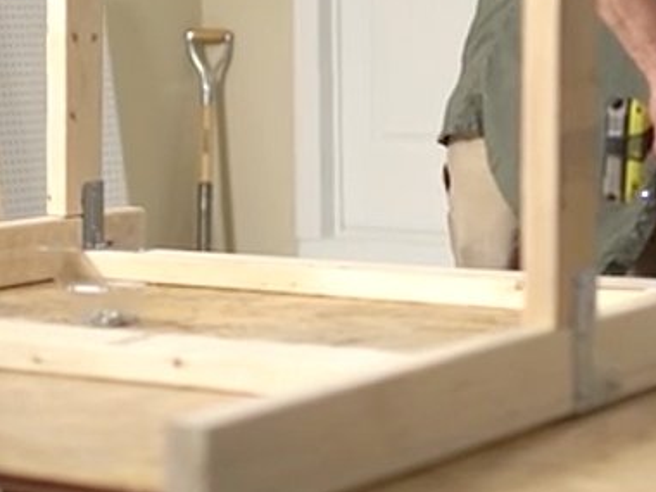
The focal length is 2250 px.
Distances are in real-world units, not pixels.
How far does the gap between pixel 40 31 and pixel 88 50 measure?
2964 mm

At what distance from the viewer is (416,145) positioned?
612 cm

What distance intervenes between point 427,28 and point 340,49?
0.99ft

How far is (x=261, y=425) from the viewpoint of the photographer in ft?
5.18

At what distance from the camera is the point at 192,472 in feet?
5.07

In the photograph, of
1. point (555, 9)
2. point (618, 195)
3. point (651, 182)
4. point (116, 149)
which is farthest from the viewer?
point (116, 149)

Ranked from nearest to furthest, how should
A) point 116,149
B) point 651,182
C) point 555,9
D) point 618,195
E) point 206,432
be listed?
point 206,432, point 555,9, point 618,195, point 651,182, point 116,149

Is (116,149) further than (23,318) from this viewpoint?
Yes

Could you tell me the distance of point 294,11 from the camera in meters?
6.26

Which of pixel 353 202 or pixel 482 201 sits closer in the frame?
pixel 482 201

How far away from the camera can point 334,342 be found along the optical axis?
7.57 ft

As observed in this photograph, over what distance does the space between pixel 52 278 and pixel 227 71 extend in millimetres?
3596

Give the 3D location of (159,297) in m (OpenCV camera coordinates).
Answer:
(-0.20, 0.06, 2.67)

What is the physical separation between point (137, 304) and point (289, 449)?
3.39ft

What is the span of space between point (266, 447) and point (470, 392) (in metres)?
0.25

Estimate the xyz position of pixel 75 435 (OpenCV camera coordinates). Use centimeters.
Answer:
(-20, 15, 185)

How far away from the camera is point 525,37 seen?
1866mm

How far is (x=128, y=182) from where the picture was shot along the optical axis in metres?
6.16

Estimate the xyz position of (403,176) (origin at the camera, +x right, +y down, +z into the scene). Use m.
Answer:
(0.20, -0.19, 6.15)

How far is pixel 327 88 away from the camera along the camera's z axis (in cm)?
625

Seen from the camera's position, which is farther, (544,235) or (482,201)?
(482,201)

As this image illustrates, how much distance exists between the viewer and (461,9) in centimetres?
596

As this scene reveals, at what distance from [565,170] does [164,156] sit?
4.49 meters
